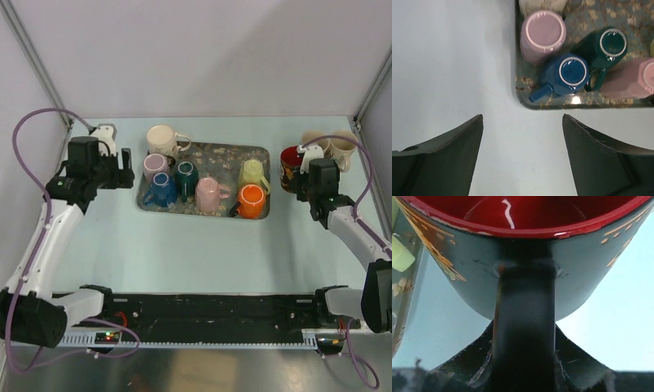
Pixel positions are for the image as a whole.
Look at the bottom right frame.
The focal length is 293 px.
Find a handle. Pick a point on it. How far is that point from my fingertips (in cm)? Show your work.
Where the fingertips would meet: at (523, 320), depth ~ 14.9 cm
Handle: at (523, 353), depth ~ 8.1 cm
Ahead = object depth - fingertip depth = 8.1 - 14.9 = -6.8 cm
Right of the fingertips ~ 0.1 cm
Down from the fingertips ~ 0.2 cm
Total distance = sqrt(ahead**2 + right**2 + down**2) = sqrt((-6.8)**2 + 0.1**2 + 0.2**2) = 6.8 cm
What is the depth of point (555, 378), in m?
0.072
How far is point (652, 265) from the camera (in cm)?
27.2
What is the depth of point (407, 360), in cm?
24.1
